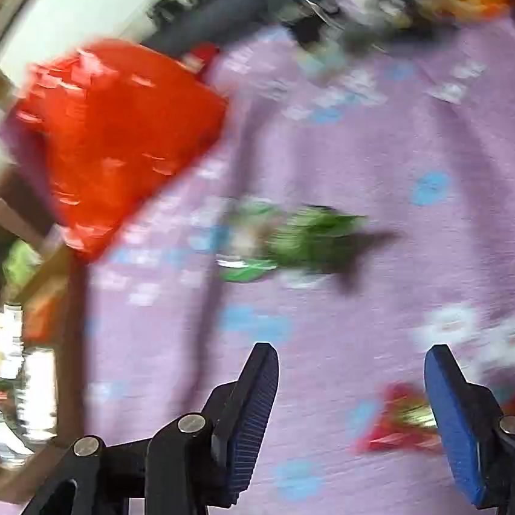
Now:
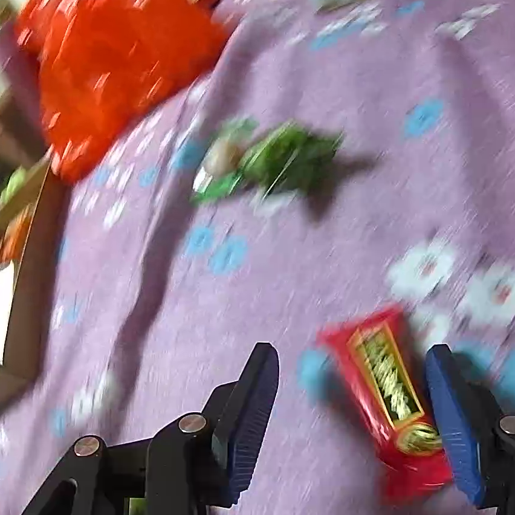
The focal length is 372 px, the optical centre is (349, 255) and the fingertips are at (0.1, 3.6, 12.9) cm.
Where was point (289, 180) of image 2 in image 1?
[318, 259]
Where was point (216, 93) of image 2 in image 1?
[228, 174]
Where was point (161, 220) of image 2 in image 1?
[192, 297]
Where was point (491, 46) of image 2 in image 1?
[480, 107]
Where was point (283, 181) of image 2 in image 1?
[313, 261]
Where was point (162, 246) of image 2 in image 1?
[198, 321]
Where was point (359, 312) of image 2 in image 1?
[396, 370]
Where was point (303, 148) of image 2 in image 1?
[327, 229]
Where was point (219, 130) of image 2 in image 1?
[240, 211]
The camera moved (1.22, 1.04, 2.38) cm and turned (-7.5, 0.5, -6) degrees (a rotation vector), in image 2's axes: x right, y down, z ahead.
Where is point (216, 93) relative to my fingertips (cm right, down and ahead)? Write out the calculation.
Same point in image 1: (228, 174)
Lens distortion: too large to triangulate
Depth by eye ≈ 25.9 cm
Right of the camera ≈ -10.4 cm
Down from the camera ≈ -12.7 cm
From the fingertips = (right, down, depth) - fingertips = (-10.4, -12.7, 25.9) - (0.1, 3.6, 12.9) = (-10.5, -16.3, 13.0) cm
If I closed now, would that point be between the fingertips? no
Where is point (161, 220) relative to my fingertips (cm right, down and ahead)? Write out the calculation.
Same point in image 1: (192, 297)
Lens distortion: too large to triangulate
Depth by eye ≈ 20.9 cm
Right of the camera ≈ -11.7 cm
Down from the camera ≈ -2.2 cm
From the fingertips = (right, down, depth) - fingertips = (-11.7, -2.2, 20.9) - (0.1, 3.6, 12.9) = (-11.8, -5.8, 8.0) cm
If I closed now, would that point be between the fingertips? no
